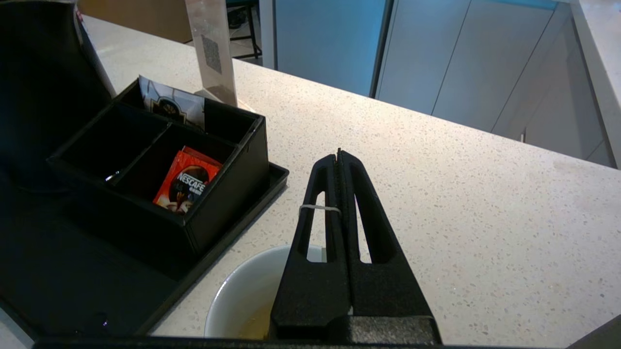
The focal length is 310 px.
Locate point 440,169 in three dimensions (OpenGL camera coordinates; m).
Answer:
(0.158, 0.007, -0.380)

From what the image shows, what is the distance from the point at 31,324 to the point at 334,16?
1.492 metres

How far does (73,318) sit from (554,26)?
1493mm

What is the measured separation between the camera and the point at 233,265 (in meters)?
0.278

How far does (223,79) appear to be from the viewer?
423 mm

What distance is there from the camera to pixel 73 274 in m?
0.264

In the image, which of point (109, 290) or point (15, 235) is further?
point (15, 235)

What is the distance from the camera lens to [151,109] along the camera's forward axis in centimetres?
33.6

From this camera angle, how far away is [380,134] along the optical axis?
1.413 ft

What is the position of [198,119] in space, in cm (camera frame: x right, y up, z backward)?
(-11.3, 5.6, -31.5)

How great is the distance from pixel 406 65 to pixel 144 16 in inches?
80.53

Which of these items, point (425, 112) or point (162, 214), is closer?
point (162, 214)

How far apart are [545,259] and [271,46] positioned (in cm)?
166.6

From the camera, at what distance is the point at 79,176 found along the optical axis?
0.266m

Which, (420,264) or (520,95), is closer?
(420,264)

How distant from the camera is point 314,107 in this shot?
18.64 inches

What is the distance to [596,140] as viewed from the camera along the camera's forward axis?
1.809ft
